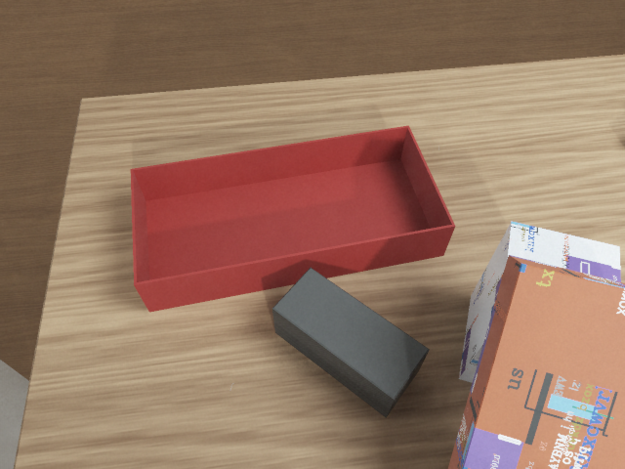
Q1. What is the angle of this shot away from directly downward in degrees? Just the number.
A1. 34

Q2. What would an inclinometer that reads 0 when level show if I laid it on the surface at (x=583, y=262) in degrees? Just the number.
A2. 0

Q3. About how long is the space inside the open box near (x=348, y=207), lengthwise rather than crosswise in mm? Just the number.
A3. 206

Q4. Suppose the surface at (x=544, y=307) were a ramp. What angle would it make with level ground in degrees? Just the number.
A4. 41

